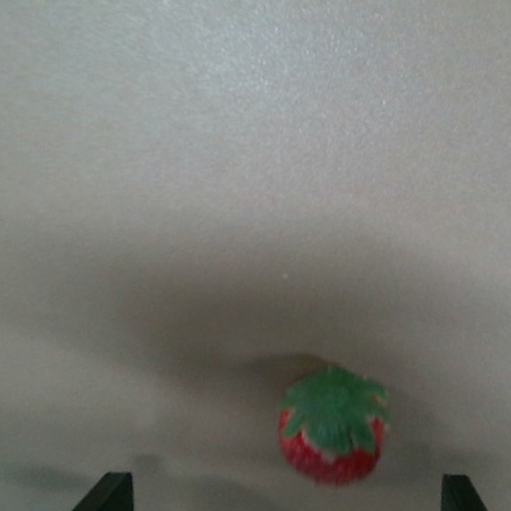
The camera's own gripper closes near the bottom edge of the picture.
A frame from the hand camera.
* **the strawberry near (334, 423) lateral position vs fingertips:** Right by 14 millimetres.
